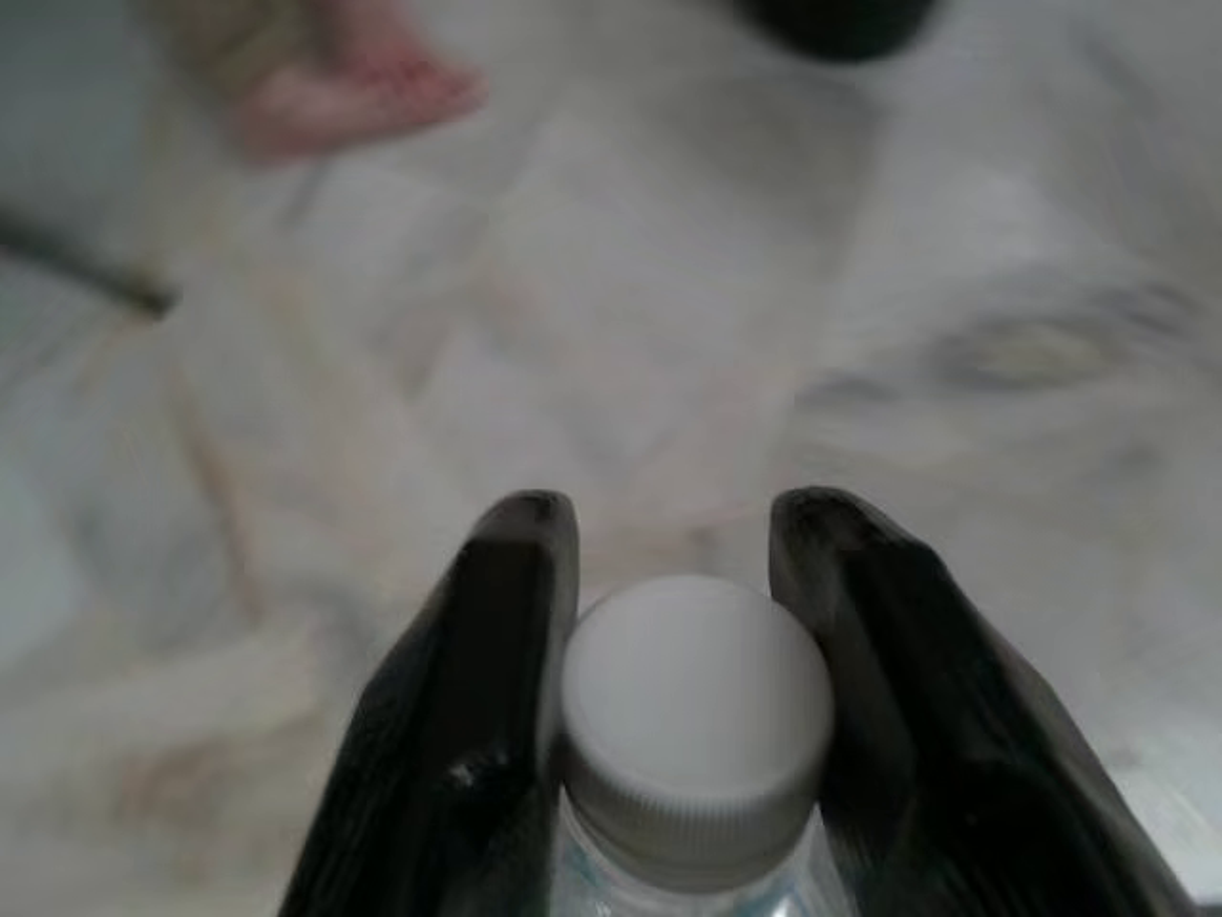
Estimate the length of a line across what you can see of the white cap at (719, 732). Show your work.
True span ≈ 2.4 cm
Endpoints: (568, 732), (829, 732)
Span in the image = 829 - 568 = 261 px
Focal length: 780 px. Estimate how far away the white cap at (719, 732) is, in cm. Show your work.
Distance = focal length × true span / span in the image = 780 × 2.4 / 261 = 7.2 cm
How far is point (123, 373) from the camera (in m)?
0.81
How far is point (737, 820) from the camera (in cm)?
6.7
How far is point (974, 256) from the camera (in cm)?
80.4
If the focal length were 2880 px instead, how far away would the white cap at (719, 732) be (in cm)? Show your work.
Distance = focal length × true span / span in the image = 2880 × 2.4 / 261 = 26.5 cm
